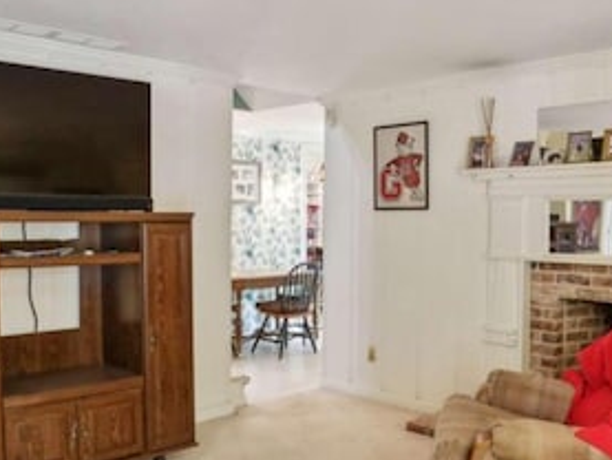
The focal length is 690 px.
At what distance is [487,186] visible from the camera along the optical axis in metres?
4.53

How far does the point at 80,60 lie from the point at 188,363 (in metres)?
1.88

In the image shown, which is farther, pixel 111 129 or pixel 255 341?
pixel 255 341

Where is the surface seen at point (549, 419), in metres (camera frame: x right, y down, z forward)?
(1.13, 0.88, 3.22)

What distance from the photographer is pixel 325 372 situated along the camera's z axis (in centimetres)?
559

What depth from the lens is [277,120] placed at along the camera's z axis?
22.4 feet

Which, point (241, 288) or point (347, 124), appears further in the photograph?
point (241, 288)

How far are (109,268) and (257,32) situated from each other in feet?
5.34

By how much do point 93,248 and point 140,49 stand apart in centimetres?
120

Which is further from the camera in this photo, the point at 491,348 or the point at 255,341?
the point at 255,341

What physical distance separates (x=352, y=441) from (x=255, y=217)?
13.6ft

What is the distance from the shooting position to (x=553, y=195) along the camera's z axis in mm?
4194

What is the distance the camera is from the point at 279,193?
27.2 ft

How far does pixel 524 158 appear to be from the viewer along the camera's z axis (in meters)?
4.32

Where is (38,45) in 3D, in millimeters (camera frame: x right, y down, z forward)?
(-1490, -1023, 3816)

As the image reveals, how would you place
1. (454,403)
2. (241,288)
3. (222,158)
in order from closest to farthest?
(454,403)
(222,158)
(241,288)

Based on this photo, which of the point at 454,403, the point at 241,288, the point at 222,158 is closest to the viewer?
the point at 454,403

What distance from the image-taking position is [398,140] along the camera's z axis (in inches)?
199

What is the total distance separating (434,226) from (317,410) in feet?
5.09

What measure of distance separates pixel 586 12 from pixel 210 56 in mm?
2107

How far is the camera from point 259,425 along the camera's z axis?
455cm

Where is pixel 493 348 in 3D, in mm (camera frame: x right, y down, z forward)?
(1211, 767, 4471)

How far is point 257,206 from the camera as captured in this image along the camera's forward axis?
8.03 meters
